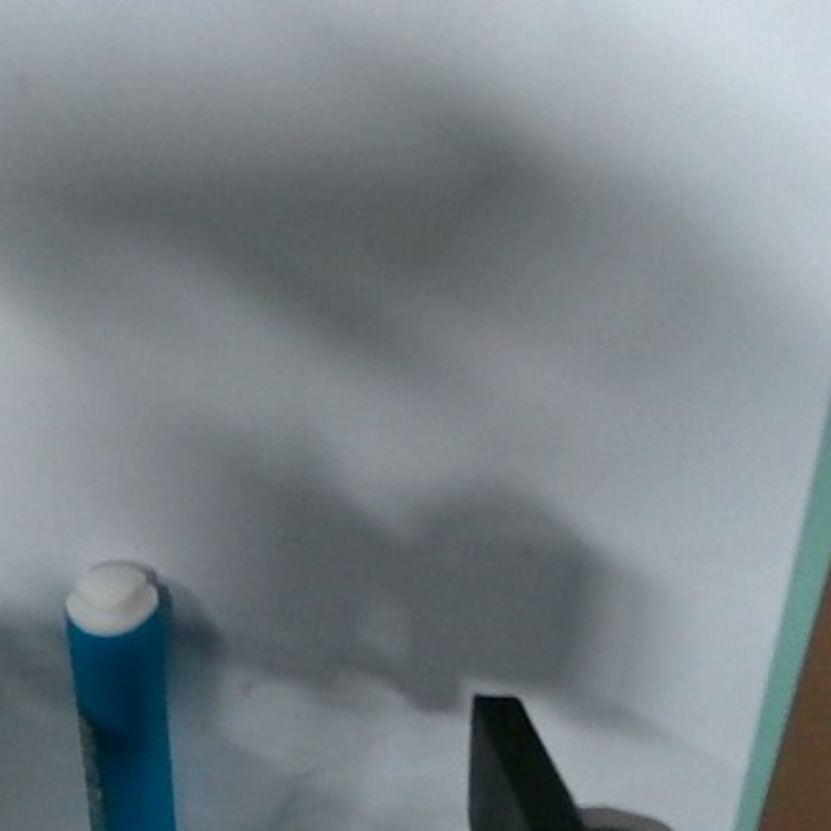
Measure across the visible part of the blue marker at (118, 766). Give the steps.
Actual size ≈ 1.5 cm
Edge pixels: (85, 768), (173, 764)
Apparent size = √((173 - 85)² + (768 - 764)²) = 88 px
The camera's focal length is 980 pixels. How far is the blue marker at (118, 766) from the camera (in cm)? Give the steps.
Depth = focal length · actual size / apparent size = 980 · 1.5 / 88 = 16.7 cm
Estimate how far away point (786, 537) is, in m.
0.159
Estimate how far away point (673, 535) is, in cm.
16.0
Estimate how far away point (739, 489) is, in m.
0.156
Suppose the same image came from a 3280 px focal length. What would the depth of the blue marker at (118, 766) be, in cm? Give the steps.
Depth = focal length · actual size / apparent size = 3280 · 1.5 / 88 = 55.9 cm
